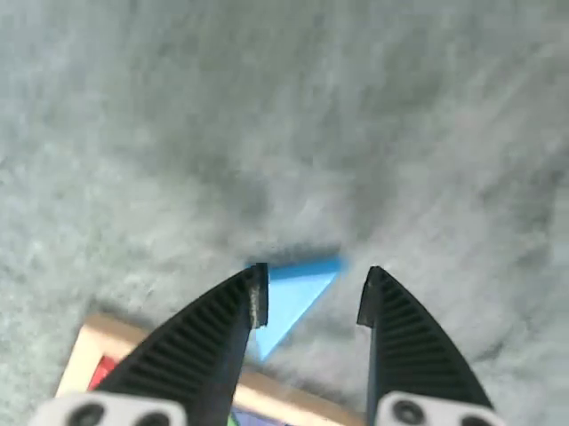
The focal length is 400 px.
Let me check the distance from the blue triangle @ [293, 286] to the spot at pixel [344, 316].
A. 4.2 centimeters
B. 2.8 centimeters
B
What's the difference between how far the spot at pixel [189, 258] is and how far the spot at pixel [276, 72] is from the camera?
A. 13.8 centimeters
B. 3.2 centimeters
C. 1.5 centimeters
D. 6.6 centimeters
B
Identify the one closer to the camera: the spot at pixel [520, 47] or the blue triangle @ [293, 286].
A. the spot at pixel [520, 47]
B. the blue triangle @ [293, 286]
A
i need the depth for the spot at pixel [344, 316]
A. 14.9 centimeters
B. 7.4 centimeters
A
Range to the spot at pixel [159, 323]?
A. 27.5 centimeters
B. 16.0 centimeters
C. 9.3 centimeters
B
